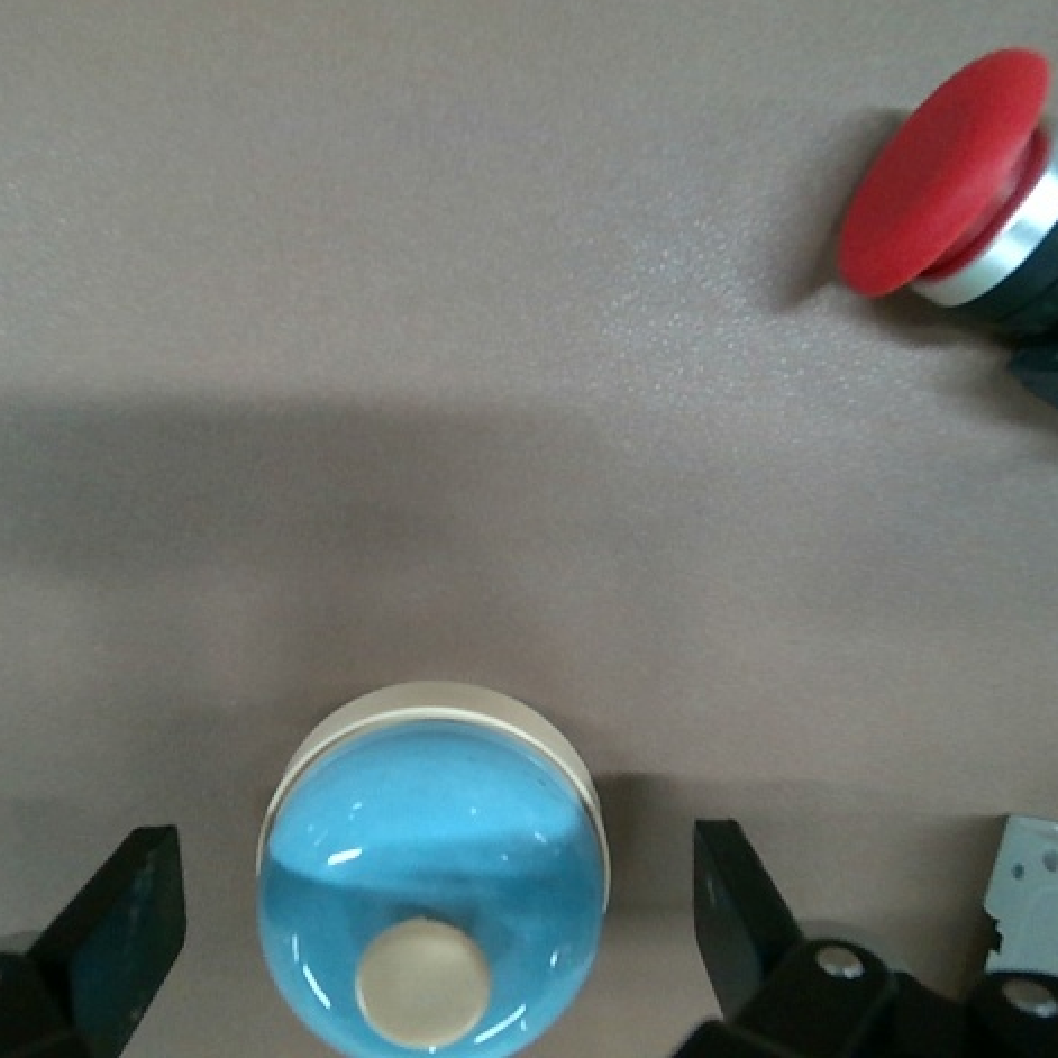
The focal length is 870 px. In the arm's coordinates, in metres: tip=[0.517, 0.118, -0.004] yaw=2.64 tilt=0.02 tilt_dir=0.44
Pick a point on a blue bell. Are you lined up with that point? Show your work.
Blue bell: pixel (434, 892)
Going straight down, the gripper lands at: (437, 838)
Gap right in the picture: about 0.002 m
Gap up in the picture: about 0.009 m, ignoring height (the point only appears below the landing spot because of the viewpoint)
Picture right, in the arm's axes = (cos(yaw), sin(yaw)) = (cos(2.64), sin(2.64)) = (-0.877, 0.481)
Picture up, in the arm's axes = (-sin(yaw), cos(yaw)) = (-0.481, -0.877)
Move = gap right * picture right + gap up * picture up = 0.002 * (-0.877, 0.481) + 0.009 * (-0.481, -0.877) = (-0.006, -0.007) m
New position = tip + move = (0.517, 0.118) + (-0.006, -0.007) = (0.511, 0.111) m
Distance to move = sqrt((-0.006)^2 + (-0.007)^2) = 0.009 m
Lined up (within 0.02 m)? 0.009 < 0.02, so yes
